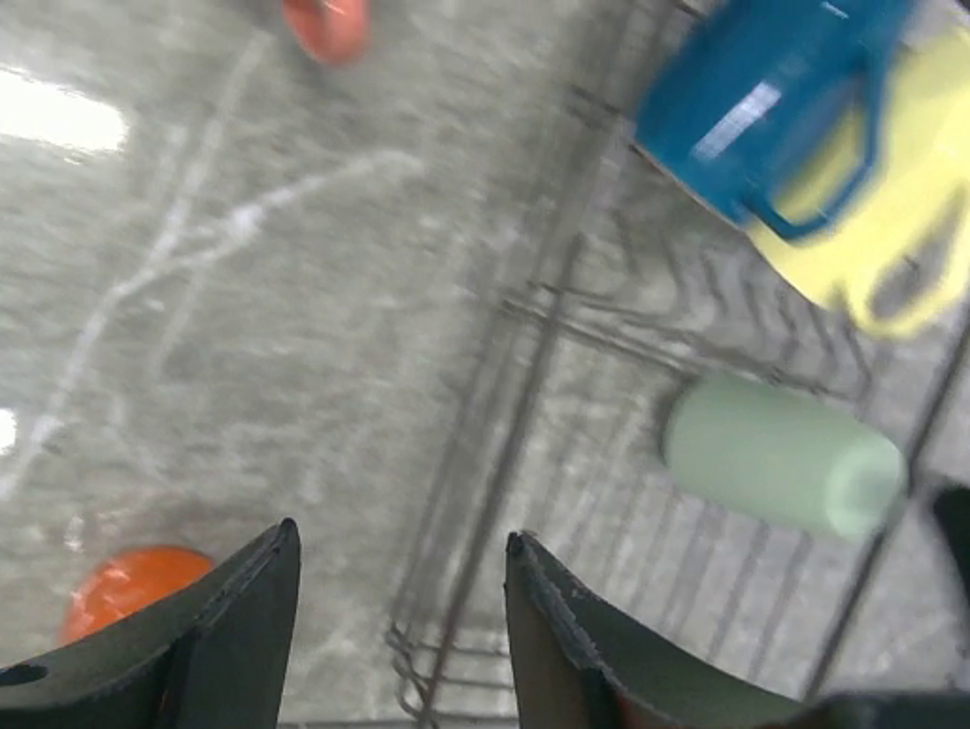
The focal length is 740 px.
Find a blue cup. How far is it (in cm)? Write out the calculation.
Location: (767, 74)
Opposite edges: (660, 71), (879, 128)
Size in pixels = sqrt((879 - 660)^2 + (128 - 71)^2) = 226 px
True size: about 9.1 cm
Depth = focal length * true size / size in pixels = 740 * 9.1 / 226 = 29.8 cm
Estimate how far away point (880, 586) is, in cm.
61.3
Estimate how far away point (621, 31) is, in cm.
38.4
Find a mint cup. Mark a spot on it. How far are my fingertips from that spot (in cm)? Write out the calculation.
Where the fingertips would meet: pixel (402, 546), depth: about 14.9 cm
Mint cup: pixel (755, 448), depth: about 38.8 cm
Forward = object depth - fingertip depth = 38.8 - 14.9 = 23.9 cm
Right of the fingertips: about 17.7 cm
Down from the fingertips: about -2.3 cm
Total distance = sqrt(forward^2 + right^2 + down^2) = sqrt(23.9^2 + 17.7^2 + (-2.3)^2) = 29.8 cm
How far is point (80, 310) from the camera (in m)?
0.32
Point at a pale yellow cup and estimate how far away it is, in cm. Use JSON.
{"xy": [959, 123], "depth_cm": 30.2}
